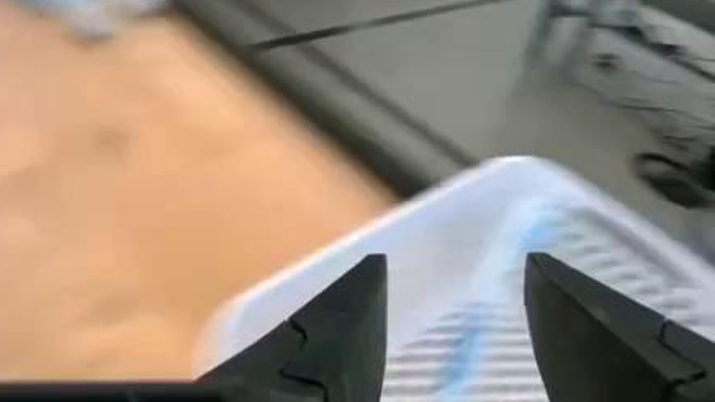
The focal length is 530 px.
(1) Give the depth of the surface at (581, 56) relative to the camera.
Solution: 2.627 m
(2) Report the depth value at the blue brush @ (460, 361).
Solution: 0.271 m
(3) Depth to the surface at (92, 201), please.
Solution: 0.324 m
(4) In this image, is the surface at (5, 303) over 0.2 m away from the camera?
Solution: yes
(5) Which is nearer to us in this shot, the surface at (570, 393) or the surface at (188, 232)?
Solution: the surface at (570, 393)
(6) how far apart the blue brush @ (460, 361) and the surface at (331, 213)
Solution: 0.125 m
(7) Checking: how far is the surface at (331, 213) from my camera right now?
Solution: 0.344 m
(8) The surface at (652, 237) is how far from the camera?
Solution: 0.239 m
